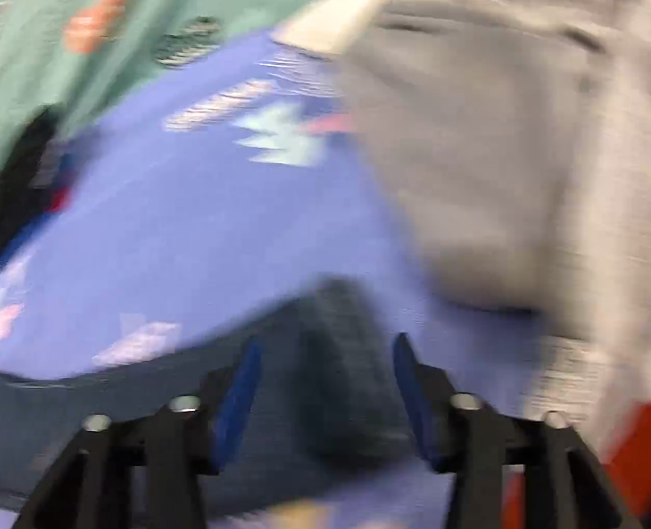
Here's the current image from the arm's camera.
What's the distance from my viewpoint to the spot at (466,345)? 6.8 in
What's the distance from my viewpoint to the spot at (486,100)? 8.3 in
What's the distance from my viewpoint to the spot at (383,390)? 7.0 in
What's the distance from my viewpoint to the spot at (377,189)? 11.4 in
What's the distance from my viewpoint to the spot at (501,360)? 6.3 in
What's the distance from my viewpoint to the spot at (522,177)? 7.4 in
